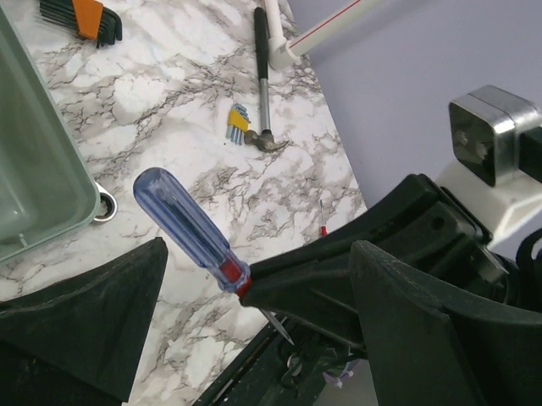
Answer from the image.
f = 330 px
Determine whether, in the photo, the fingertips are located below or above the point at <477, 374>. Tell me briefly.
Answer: The fingertips appear above the point at <477, 374> in the photo.
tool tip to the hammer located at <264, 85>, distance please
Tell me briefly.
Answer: roughly 424 mm
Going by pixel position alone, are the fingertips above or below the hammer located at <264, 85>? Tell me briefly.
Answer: The fingertips appear below the hammer located at <264, 85> in the picture.
